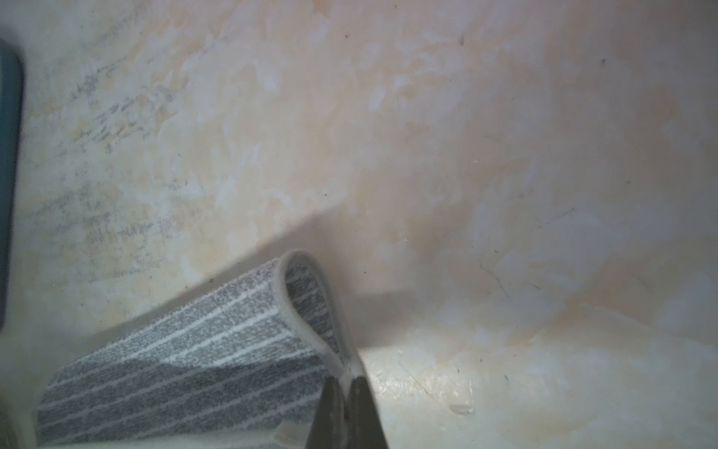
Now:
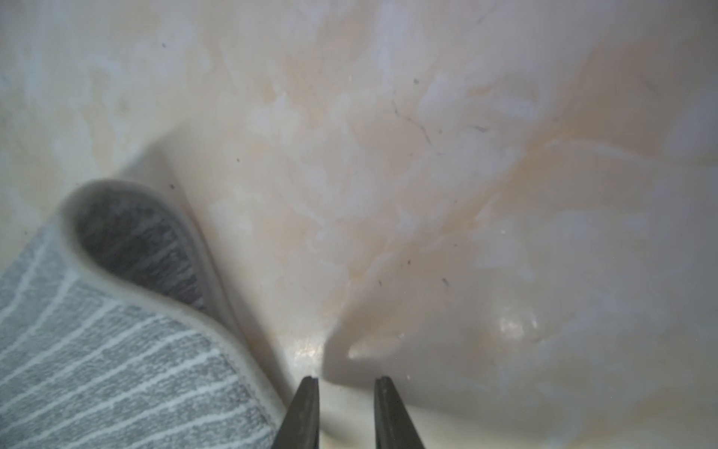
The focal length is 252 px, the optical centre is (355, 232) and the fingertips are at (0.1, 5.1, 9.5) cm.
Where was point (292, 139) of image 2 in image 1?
[406, 267]
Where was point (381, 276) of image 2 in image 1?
[459, 366]
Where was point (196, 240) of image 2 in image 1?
[338, 312]
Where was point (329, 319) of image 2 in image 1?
[417, 389]
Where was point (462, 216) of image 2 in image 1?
[521, 338]
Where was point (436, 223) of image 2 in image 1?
[502, 338]
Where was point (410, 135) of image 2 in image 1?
[489, 281]
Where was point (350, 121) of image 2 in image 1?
[449, 265]
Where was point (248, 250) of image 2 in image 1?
[362, 331]
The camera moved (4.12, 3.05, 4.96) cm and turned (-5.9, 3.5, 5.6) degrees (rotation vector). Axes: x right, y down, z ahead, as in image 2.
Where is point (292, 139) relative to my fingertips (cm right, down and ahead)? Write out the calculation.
In image 1: (406, 267)
Lens distortion: small
Corrected for the turn = (406, 267) rotated by (5.9, -3.5, -5.6) degrees = (392, 236)
Disparity in x = 392 - 292 = 100 px
Pixels from centre = 392 - 355 = 37 px
Depth = (focal length × move right - pixels from centre × move ahead) / disparity = (252 × 4.12 - 37 × 4.96) / 100 = (1038.24 - 183.52) / 100 = 854.72 / 100 = 8.5 cm
Right of the camera ≈ -2.1 cm
Down from the camera ≈ -3.0 cm
From the fingertips = (right, down, depth) - fingertips = (-2.1, -3.0, 8.5) - (0.1, 5.1, 9.5) = (-2.2, -8.1, -1.0) cm
Would closing now pinch that exact spot? no
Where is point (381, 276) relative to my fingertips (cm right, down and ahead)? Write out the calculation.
In image 1: (459, 366)
Lens distortion: small
Corrected for the turn = (459, 366) rotated by (5.9, -3.5, -5.6) degrees = (448, 323)
Disparity in x = 448 - 381 = 67 px
Pixels from centre = 448 - 355 = 93 px
Depth = (focal length × move right - pixels from centre × move ahead) / disparity = (252 × 4.12 - 93 × 4.96) / 67 = (1038.24 - 461.28) / 67 = 576.96 / 67 = 8.6 cm
Right of the camera = (x - centre x) × depth / focal length = (381 - 355) × 8.6 / 252 = 0.9 cm
Down from the camera = (y - centre y) × depth / focal length = (276 - 232) × 8.6 / 252 = 1.5 cm
From the fingertips = (right, down, depth) - fingertips = (0.9, 1.5, 8.6) - (0.1, 5.1, 9.5) = (0.8, -3.6, -0.9) cm
Would closing now pinch that exact spot? no
